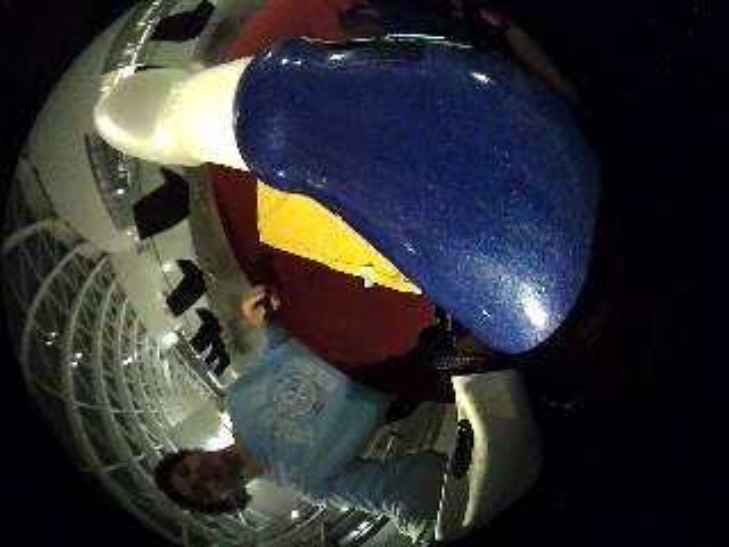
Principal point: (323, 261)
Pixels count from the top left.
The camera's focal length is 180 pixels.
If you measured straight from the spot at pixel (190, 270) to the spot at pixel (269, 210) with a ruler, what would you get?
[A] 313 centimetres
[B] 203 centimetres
A
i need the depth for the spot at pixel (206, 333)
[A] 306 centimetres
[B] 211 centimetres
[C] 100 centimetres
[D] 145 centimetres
A
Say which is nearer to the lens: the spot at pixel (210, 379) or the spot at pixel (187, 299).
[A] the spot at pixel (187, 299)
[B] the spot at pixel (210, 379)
A
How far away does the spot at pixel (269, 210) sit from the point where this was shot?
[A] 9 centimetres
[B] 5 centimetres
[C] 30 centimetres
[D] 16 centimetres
C
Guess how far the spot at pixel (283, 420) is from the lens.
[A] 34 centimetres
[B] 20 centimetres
A
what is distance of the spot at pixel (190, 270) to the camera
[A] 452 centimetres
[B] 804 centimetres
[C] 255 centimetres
C
